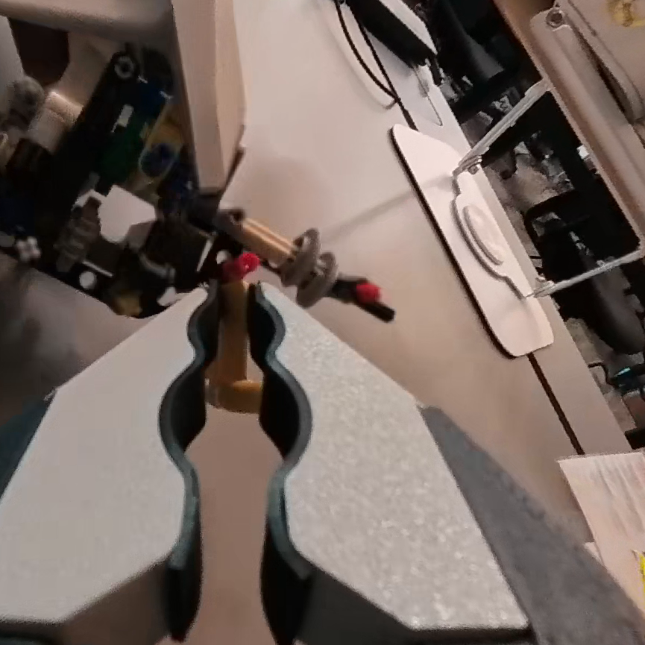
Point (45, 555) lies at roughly 0.066 meters from the camera.
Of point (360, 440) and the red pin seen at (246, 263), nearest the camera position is point (360, 440).
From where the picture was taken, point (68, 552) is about 0.067 meters away.
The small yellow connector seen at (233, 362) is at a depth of 0.144 meters.
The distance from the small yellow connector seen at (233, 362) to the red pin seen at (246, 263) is 0.024 meters.
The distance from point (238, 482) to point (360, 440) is 0.139 meters.
